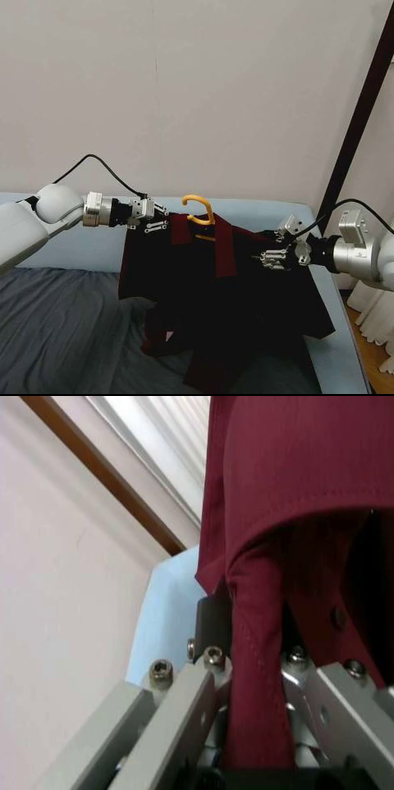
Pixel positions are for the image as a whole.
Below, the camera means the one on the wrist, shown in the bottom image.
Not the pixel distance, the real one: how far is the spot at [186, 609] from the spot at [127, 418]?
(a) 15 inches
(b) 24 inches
(b)
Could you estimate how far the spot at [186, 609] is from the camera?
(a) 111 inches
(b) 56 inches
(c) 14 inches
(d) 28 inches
(d)
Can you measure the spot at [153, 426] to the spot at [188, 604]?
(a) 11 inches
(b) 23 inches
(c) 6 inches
(b)
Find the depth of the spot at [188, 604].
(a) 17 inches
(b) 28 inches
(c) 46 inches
(b)
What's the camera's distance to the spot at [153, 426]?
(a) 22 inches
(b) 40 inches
(b)
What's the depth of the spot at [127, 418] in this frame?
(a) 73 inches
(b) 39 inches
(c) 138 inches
(b)
